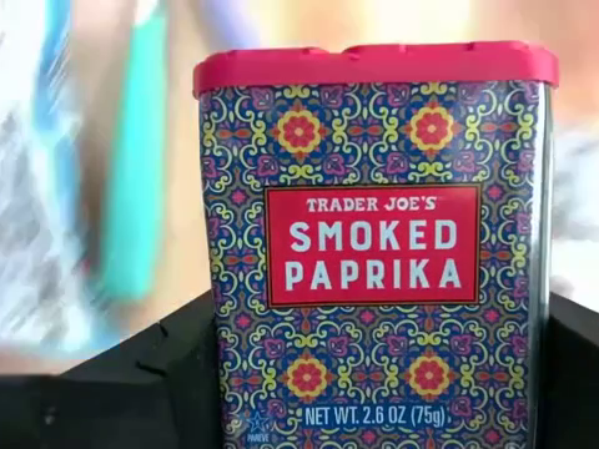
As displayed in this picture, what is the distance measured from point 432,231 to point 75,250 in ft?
0.399

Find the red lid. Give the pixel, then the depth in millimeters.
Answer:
(371, 62), 66 millimeters

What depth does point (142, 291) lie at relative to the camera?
16.3 centimetres

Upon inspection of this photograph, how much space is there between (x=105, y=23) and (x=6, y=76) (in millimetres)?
55

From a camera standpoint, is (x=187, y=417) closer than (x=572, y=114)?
Yes

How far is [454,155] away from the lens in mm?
66

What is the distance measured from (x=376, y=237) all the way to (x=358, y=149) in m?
0.015

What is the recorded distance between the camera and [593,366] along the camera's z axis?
0.060 meters

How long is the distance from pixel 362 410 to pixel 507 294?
1.29 inches

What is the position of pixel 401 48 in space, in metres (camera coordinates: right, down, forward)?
(0.017, -0.029, 0.066)

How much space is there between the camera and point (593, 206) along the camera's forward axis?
207mm

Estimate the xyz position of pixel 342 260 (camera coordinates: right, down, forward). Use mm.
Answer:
(8, 6, 71)

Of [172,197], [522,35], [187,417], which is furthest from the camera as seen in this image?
[522,35]

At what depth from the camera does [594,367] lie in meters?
0.059

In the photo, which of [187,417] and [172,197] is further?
[172,197]

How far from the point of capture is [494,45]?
0.207 ft

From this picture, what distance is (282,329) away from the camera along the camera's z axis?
0.073 metres

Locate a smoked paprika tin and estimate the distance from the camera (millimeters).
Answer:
(371, 251), 70 millimeters

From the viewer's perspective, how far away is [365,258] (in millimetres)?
70
